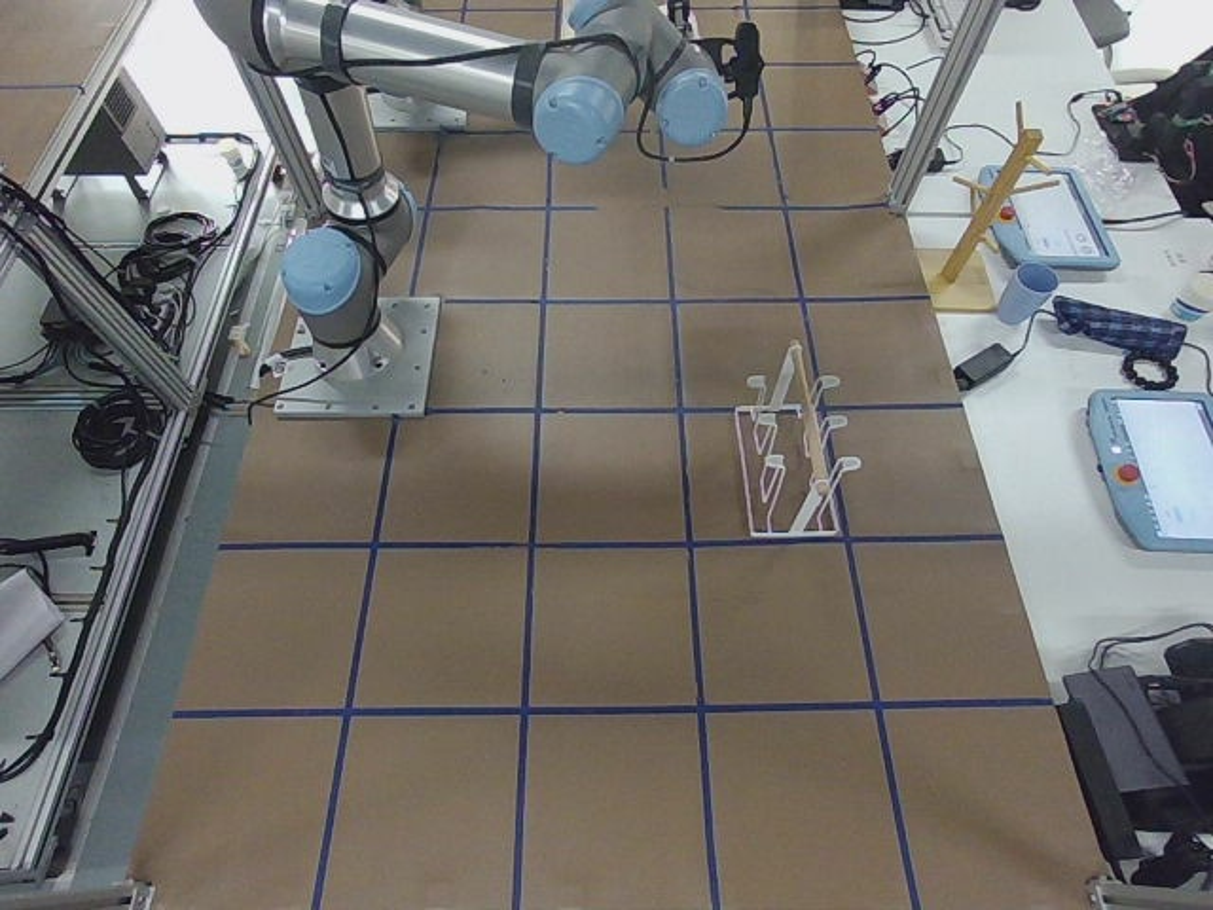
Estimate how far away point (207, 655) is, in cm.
98.2
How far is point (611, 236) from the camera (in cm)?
138.3
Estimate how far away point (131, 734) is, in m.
1.68
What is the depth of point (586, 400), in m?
1.19
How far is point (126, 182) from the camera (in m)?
2.37
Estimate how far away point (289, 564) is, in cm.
105.1
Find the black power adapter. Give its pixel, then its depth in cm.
(986, 363), 129.0 cm
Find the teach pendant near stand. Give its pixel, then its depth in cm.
(1060, 226), 146.3 cm
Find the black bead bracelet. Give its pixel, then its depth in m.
(1128, 370), 1.306 m
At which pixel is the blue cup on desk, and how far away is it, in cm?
(1031, 283), 130.7 cm
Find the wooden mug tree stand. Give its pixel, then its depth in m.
(959, 277), 1.399 m
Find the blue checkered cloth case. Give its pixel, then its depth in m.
(1111, 325), 1.306 m
